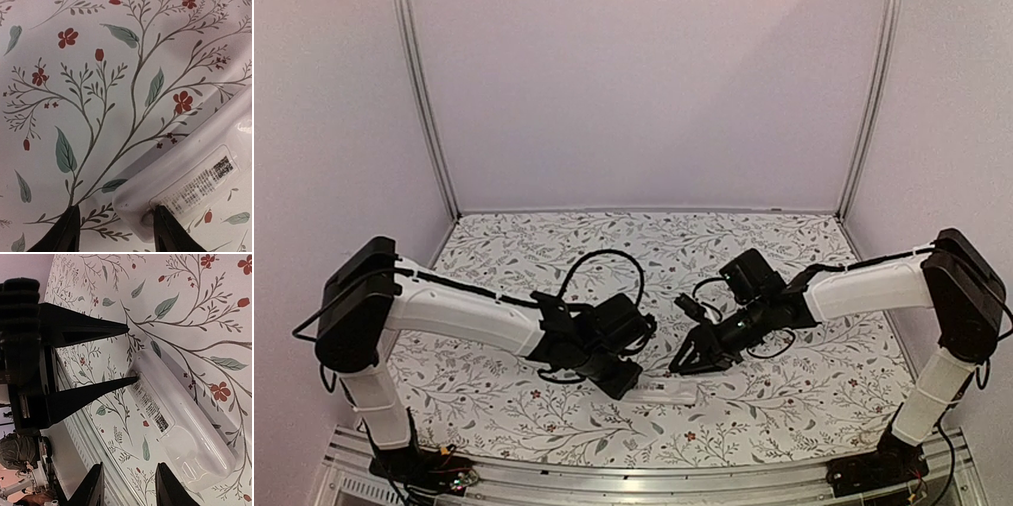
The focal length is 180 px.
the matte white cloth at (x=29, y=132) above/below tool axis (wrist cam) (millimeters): 31 up
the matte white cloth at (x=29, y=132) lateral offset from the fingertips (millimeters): 63 left
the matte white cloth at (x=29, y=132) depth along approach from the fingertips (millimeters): 43
